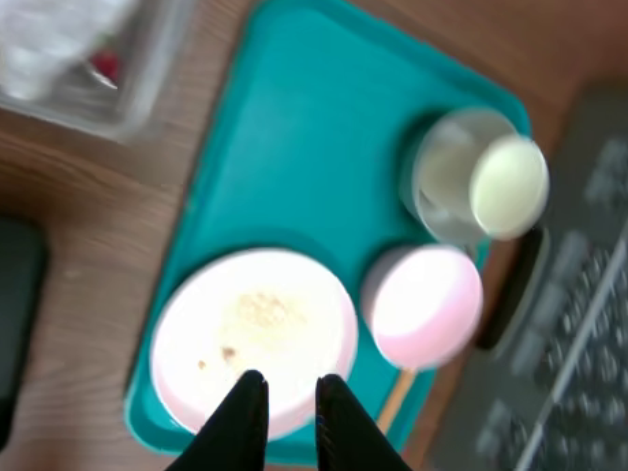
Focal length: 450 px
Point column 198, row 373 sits three hundred eighty-eight millimetres from the camera.
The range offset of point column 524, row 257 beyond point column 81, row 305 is one hundred forty-nine millimetres.
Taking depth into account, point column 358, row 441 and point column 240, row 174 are three hundred eighteen millimetres apart.
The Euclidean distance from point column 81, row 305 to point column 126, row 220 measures seventy-seven millimetres.
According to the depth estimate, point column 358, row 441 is sixty-four millimetres from the camera.
